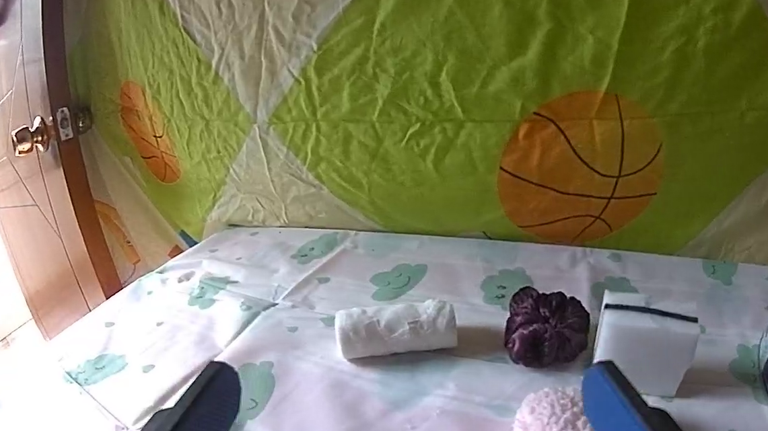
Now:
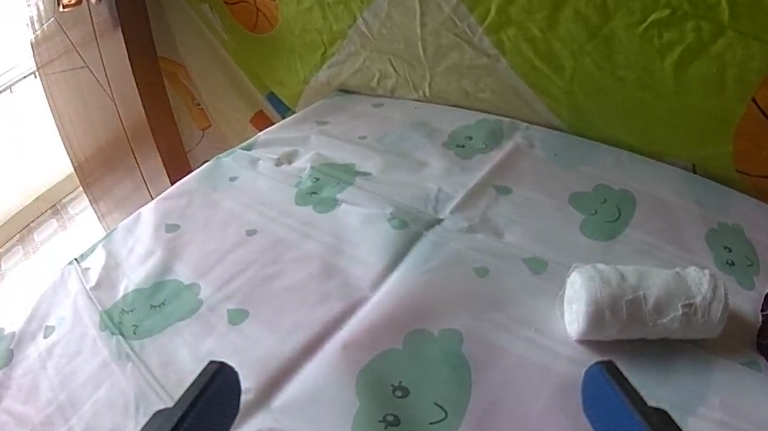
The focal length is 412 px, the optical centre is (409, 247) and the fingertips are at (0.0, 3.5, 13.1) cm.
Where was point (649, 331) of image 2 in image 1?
[391, 345]
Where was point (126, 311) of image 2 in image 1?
[80, 372]
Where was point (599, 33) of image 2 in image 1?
[377, 154]
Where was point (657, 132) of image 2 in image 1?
[443, 215]
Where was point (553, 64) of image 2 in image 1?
[355, 184]
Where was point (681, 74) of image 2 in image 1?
[440, 167]
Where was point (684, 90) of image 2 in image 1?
[446, 178]
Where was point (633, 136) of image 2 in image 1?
[427, 223]
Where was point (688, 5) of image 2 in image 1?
[431, 114]
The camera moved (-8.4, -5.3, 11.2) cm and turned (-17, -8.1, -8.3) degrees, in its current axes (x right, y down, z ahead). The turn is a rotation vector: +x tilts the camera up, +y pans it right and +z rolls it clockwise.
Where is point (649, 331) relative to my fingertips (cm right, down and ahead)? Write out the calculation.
In image 1: (391, 345)
Lens distortion: too large to triangulate
Depth ≈ 15.3 cm
Right of the camera ≈ 10.3 cm
Down from the camera ≈ 3.6 cm
Offset = (right, down, depth) - fingertips = (10.3, 3.6, 15.3) - (0.0, 3.5, 13.1) = (10.3, 0.1, 2.2) cm
If I closed now, would that point be between the fingertips? no
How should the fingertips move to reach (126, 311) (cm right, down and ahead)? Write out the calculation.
In image 1: (80, 372)
Lens distortion: too large to triangulate
Depth ≈ 19.3 cm
Right of the camera ≈ -16.1 cm
Down from the camera ≈ 3.7 cm
Offset = (right, down, depth) - fingertips = (-16.1, 3.7, 19.3) - (0.0, 3.5, 13.1) = (-16.1, 0.2, 6.2) cm
If I closed now, would that point be between the fingertips? no
